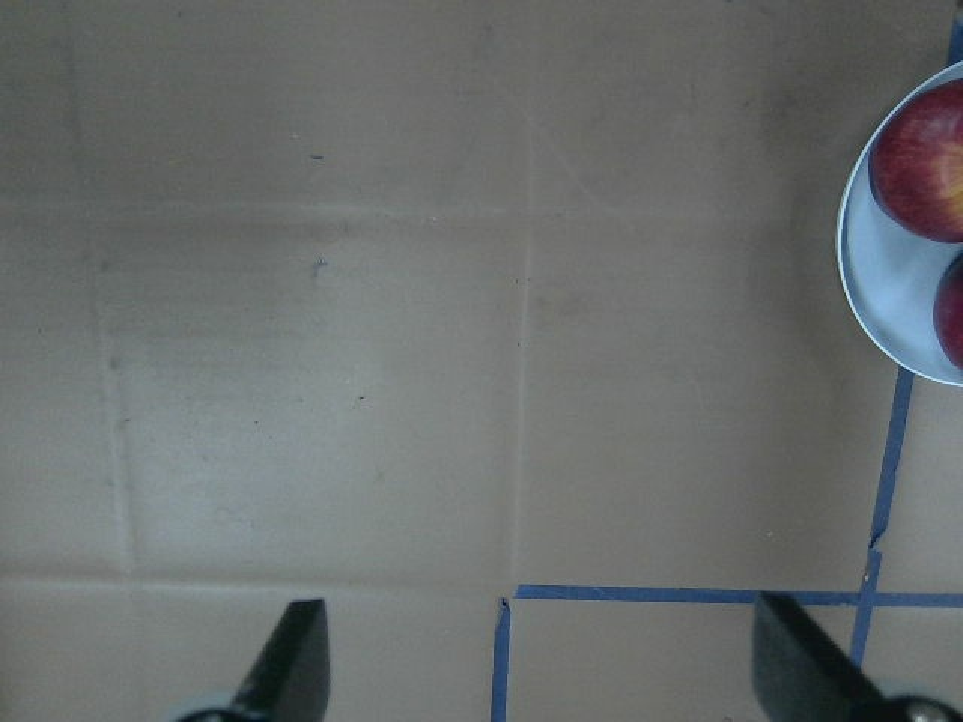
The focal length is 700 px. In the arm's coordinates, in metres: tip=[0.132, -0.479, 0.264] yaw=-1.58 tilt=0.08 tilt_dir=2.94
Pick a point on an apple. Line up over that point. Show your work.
Apple: pixel (918, 151)
Where the gripper would land: (512, 382)
Error right in the picture ≈ 0.194 m
Error up in the picture ≈ 0.124 m
Picture right, in the arm's axes = (cos(yaw), sin(yaw)) = (cos(-1.58), sin(-1.58)) = (-0.009, -1.000)
Picture up, in the arm's axes = (-sin(yaw), cos(yaw)) = (1.000, -0.009)
Move = error right × picture right + error up × picture up = 0.194 × (-0.009, -1.000) + 0.124 × (1.000, -0.009) = (0.122, -0.195) m
Goal = tip + move = (0.132, -0.479) + (0.122, -0.195) = (0.254, -0.674) m
Length of the move = √(0.122² + (-0.195)²) = 0.230 m
Already lined up (within 0.02 m)? 0.230 ≥ 0.02, so no
